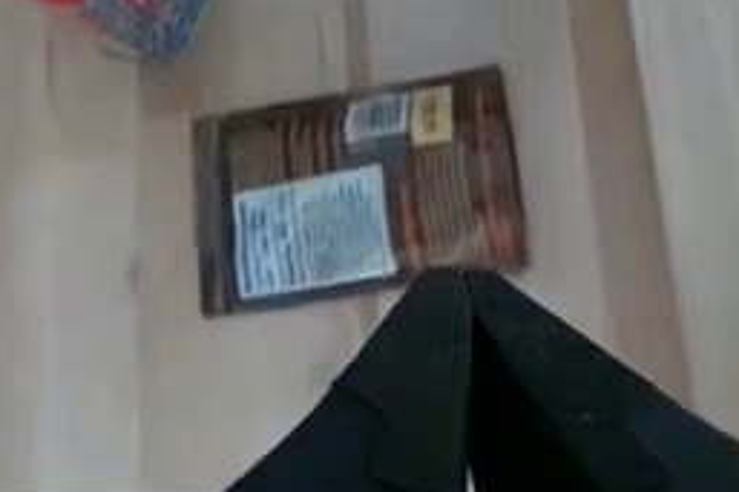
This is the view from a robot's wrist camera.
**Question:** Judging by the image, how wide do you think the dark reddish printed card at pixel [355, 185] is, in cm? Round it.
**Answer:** around 7 centimetres

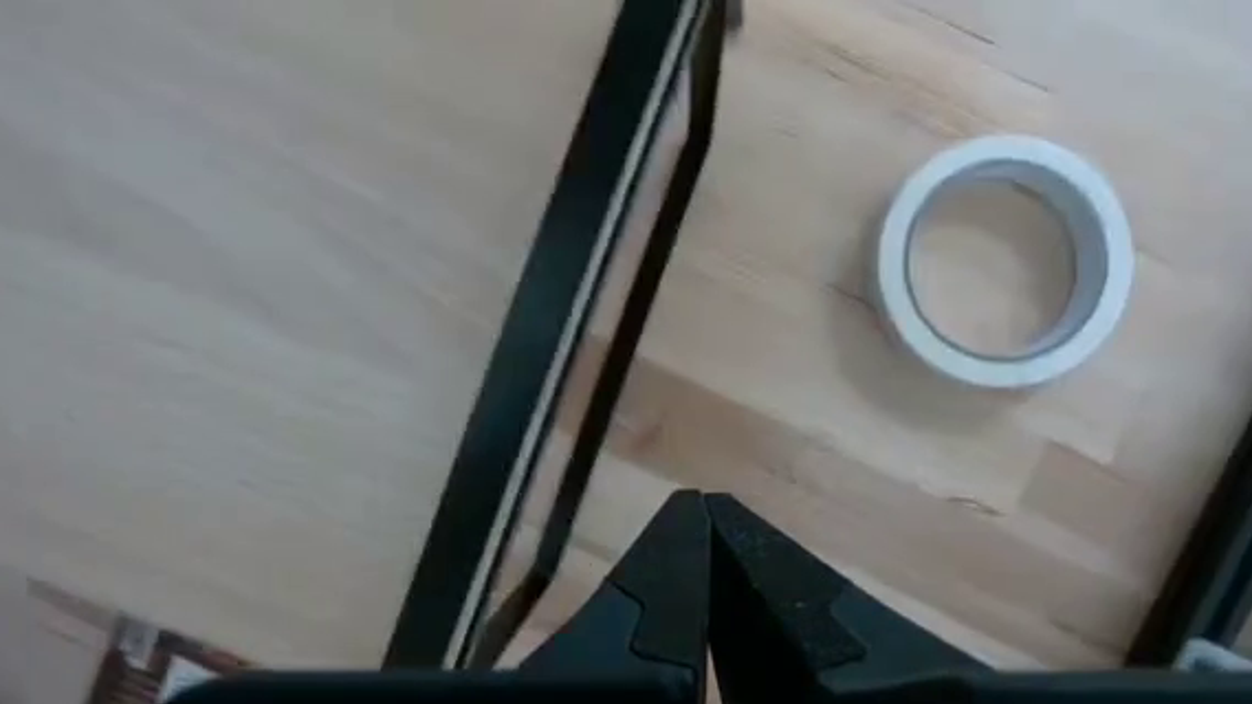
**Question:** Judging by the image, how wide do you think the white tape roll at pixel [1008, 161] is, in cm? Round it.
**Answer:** around 10 centimetres

